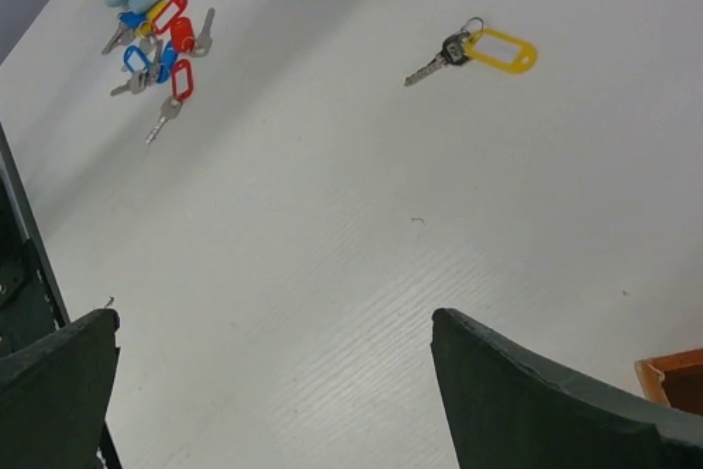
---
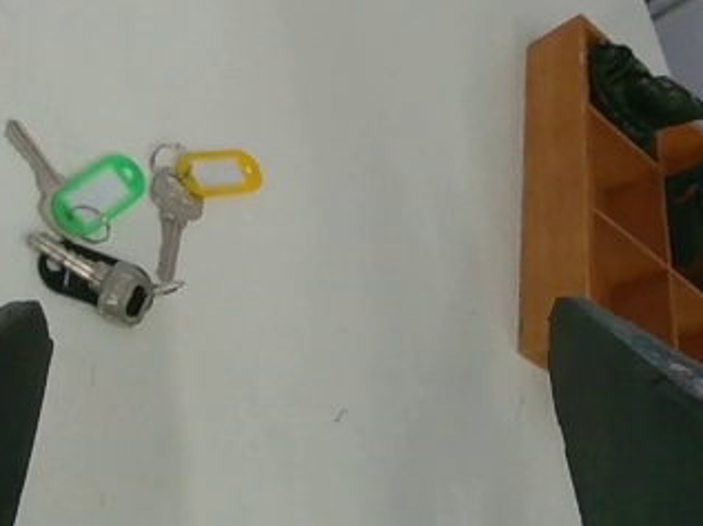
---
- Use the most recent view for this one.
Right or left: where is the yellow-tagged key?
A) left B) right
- A)
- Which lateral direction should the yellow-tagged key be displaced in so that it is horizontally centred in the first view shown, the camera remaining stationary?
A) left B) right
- A)
